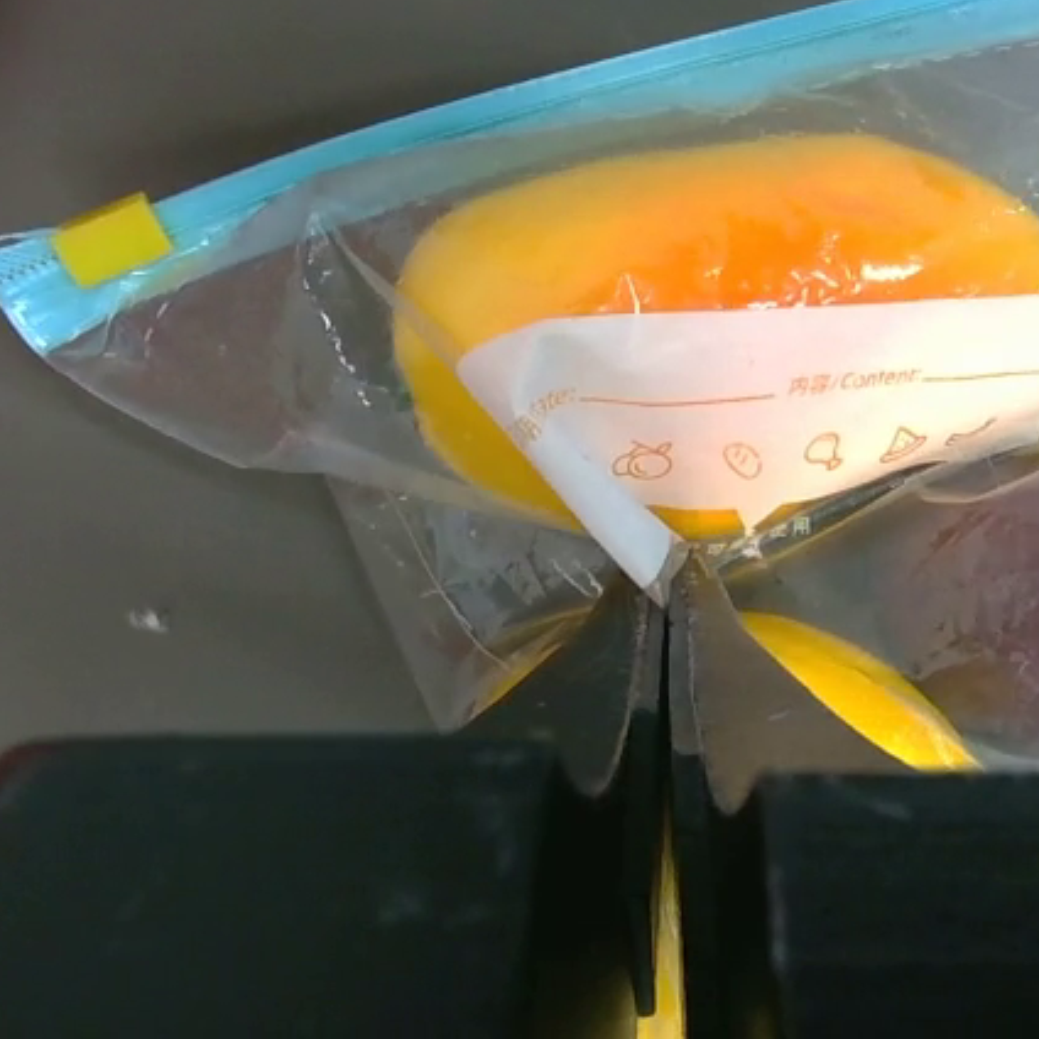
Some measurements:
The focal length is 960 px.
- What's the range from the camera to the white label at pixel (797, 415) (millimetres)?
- I'd say 136mm.
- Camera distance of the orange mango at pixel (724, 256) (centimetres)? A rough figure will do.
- Around 13cm.
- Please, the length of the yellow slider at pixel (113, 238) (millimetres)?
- Around 16mm long.
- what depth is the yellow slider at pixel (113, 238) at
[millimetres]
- Somewhere near 146mm.
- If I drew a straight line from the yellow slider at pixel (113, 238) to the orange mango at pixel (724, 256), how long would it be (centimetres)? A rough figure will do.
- It comes to 9cm.
